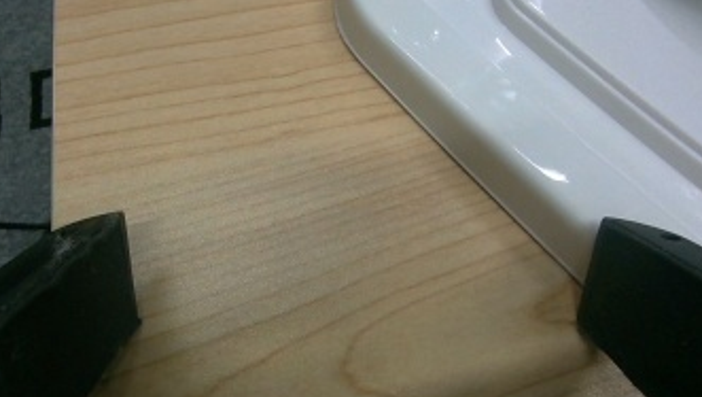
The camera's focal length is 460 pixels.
real distance pixel 174,391 to pixel 397,149 (centimetres) = 7.5
estimated 3D distance, pixel 219,266 to pixel 537,145 (centimetres) = 7.5
farther from lens, pixel 397,149 or pixel 73,378 = pixel 397,149
pixel 219,266 camera distance (centimetres) = 10.0
pixel 174,391 camera range (centimetres) = 8.8
proximity winner pixel 537,145 vs pixel 60,47 = pixel 537,145
distance camera to pixel 512,260 (centimetres) = 10.6
pixel 73,378 / pixel 512,260 distance (centimetres) = 8.9
